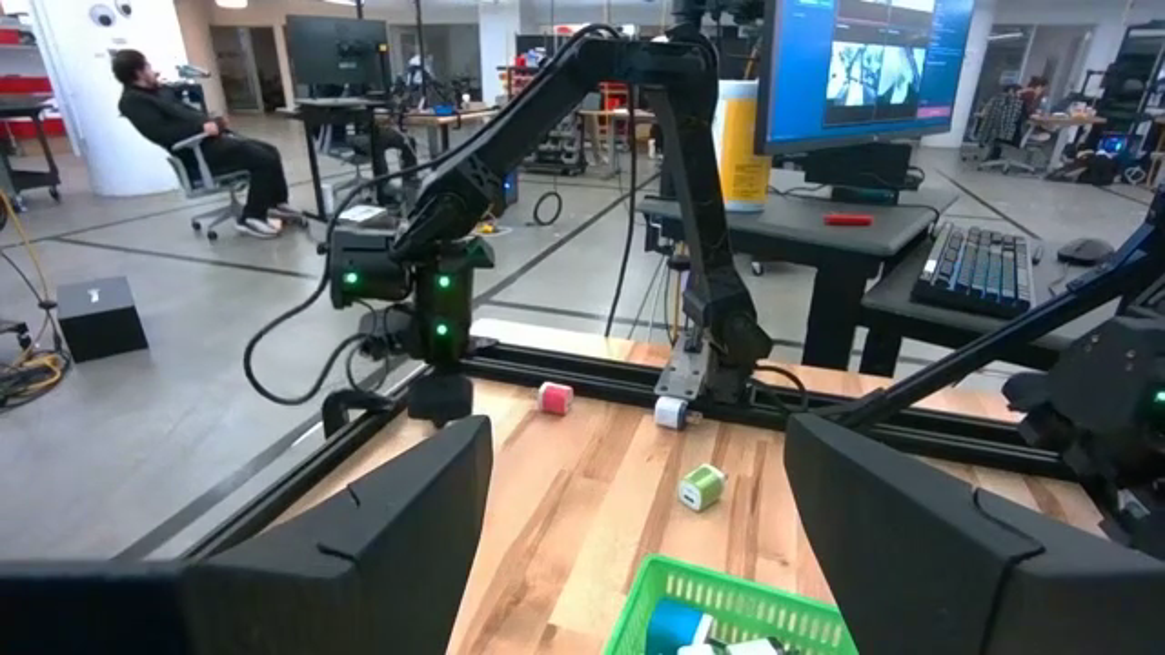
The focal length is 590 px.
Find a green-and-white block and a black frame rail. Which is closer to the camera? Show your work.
Green-and-white block: at (703, 486), depth ≈ 54.4 cm
Black frame rail: at (567, 362), depth ≈ 79.1 cm
Depths: 54.4 < 79.1
Closer: green-and-white block
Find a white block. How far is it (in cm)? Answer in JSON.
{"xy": [672, 413], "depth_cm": 66.4}
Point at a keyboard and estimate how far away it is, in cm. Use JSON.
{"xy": [985, 270], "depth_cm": 91.4}
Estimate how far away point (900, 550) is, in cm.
7.4
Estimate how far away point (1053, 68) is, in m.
5.14
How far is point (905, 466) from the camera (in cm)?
8.1
